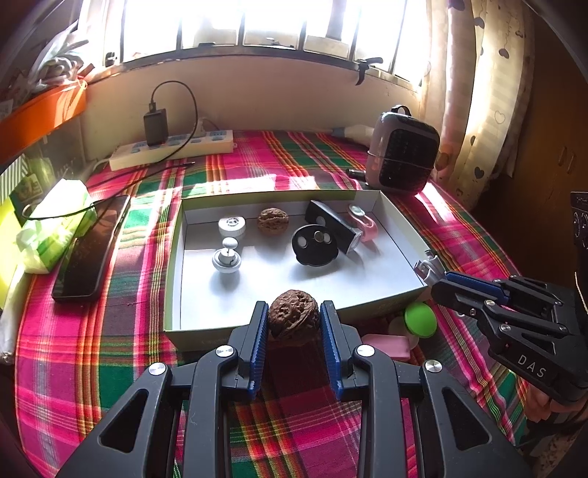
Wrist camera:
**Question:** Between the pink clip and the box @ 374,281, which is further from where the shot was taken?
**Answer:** pink clip

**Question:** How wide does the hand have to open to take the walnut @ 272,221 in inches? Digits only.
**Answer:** 1.3

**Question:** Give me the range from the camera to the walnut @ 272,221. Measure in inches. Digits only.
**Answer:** 8.7

